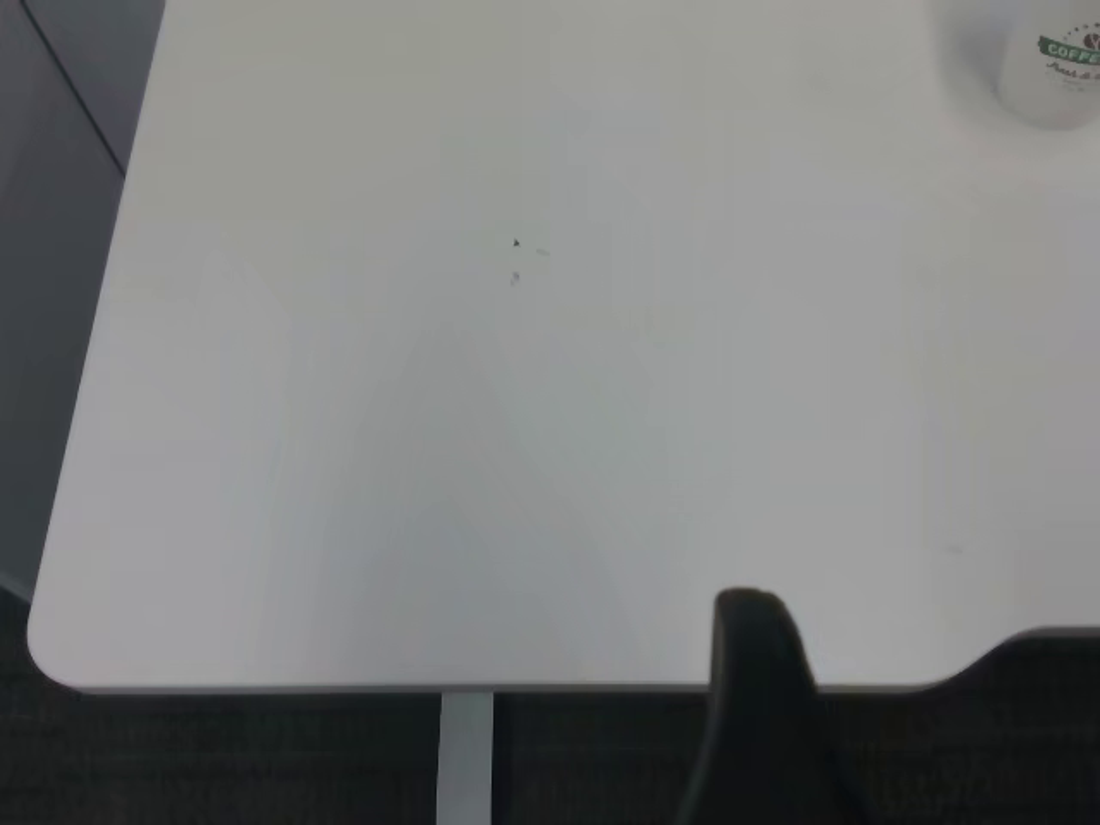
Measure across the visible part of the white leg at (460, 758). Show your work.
True size ≈ 6.4 cm
Edge pixels: (439, 758), (492, 758)
Size in pixels = 492 - 439 = 53 px
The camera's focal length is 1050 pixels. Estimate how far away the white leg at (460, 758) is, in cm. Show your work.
Depth = focal length × true size / size in pixels = 1050 × 6.4 / 53 = 126.8 cm
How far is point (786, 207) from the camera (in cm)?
56.6
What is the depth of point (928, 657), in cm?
45.9
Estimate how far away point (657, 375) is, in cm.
52.5
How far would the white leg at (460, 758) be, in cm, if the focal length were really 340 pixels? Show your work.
Depth = focal length × true size / size in pixels = 340 × 6.4 / 53 = 41.1 cm
